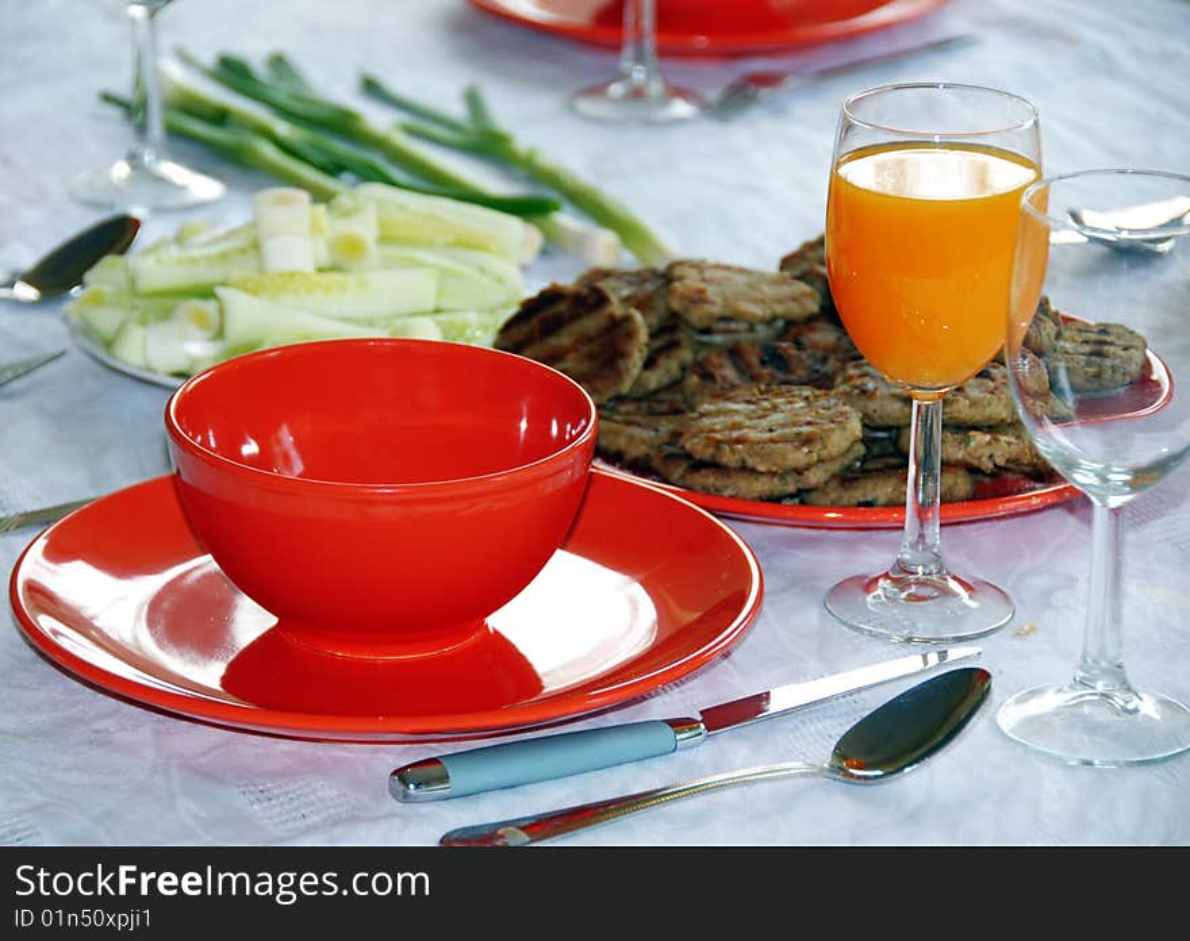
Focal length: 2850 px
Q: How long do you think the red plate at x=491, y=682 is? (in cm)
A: Roughly 25.1 centimetres
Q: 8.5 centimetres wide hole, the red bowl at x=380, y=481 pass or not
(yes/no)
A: No
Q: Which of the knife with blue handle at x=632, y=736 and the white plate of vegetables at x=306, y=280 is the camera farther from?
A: The white plate of vegetables
